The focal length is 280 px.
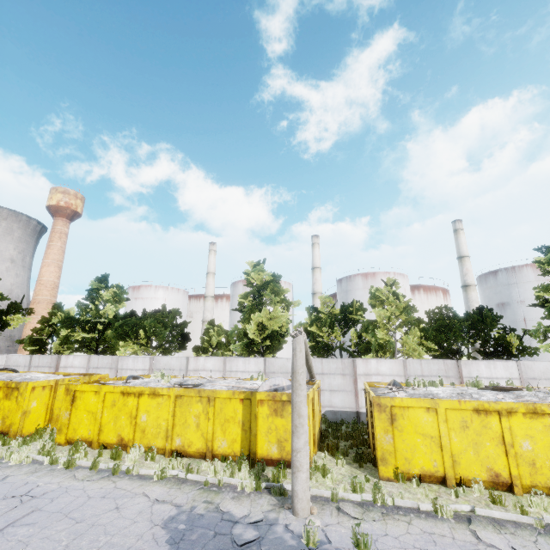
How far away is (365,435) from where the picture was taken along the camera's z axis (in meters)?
14.2

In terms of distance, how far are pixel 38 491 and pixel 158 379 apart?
634 centimetres

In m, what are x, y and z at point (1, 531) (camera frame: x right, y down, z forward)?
(-6.61, 6.19, 6.64)

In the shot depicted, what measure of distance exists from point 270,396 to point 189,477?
3737 mm

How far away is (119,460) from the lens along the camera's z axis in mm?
10883

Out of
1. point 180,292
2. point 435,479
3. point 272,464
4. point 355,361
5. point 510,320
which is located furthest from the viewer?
point 180,292

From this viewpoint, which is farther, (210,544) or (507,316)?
(507,316)

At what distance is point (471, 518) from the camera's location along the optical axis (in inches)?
279

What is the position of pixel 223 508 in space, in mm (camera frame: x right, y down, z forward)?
(-1433, 6430, 7578)

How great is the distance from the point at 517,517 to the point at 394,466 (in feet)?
10.3

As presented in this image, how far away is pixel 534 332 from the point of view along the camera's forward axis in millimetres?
19562

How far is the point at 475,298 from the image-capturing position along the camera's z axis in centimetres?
4231

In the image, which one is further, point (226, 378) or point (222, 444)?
point (226, 378)

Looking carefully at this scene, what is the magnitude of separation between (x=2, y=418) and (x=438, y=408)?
1976cm

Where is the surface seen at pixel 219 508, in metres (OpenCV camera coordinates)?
(-1.54, 6.50, 7.66)

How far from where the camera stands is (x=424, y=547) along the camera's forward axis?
6164 mm

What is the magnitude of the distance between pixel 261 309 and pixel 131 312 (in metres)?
12.9

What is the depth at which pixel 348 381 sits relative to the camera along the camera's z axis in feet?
55.5

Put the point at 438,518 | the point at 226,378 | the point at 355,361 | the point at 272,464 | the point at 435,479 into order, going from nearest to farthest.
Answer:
the point at 438,518 → the point at 435,479 → the point at 272,464 → the point at 226,378 → the point at 355,361

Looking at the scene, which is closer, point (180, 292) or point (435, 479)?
point (435, 479)

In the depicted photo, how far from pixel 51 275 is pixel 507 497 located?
3215 inches

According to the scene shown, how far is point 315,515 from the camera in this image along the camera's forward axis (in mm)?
7359

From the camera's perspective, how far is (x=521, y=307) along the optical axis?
138ft
